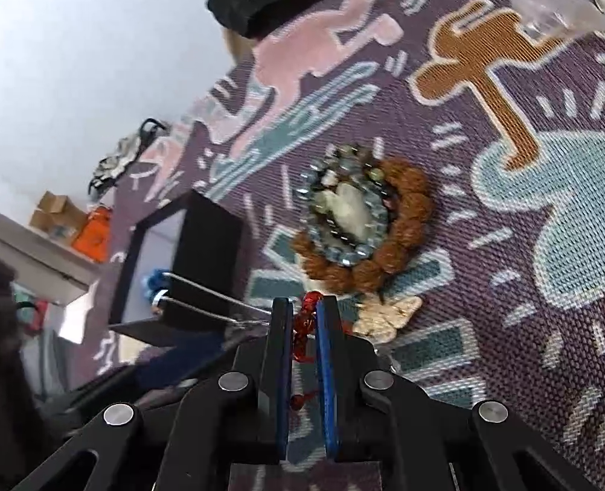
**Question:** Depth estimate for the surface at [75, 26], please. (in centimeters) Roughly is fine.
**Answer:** Around 133 centimeters.

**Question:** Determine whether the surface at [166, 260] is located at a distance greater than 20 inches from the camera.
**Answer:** No.

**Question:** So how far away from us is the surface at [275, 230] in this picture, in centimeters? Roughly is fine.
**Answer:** It's 30 centimeters away.

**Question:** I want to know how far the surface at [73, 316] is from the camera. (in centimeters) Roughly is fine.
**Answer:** Roughly 275 centimeters.

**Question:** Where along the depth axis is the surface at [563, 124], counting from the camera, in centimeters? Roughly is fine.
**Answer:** The surface at [563, 124] sits about 17 centimeters away.

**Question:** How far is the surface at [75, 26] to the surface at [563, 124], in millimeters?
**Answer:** approx 1976 millimeters

